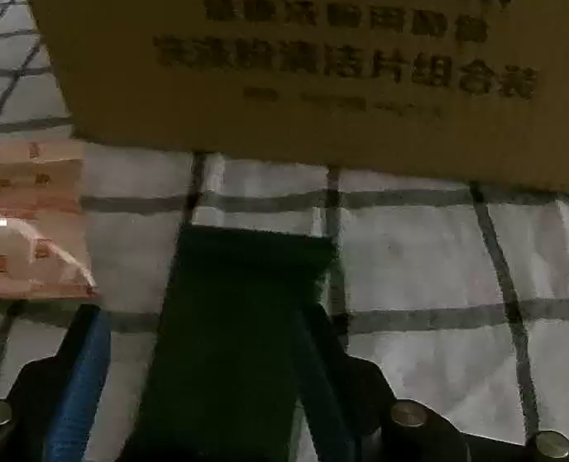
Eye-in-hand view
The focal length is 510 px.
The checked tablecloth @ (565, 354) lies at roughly 14.9 centimeters from the camera.
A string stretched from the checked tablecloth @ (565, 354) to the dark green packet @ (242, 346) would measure 10.7 centimeters.
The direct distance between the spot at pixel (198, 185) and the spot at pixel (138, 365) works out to 7.9 centimeters.
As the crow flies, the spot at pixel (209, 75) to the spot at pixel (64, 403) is 12.9 centimeters.
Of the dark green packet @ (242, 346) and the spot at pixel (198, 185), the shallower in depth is the dark green packet @ (242, 346).
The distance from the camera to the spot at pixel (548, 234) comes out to 17.9 centimeters.
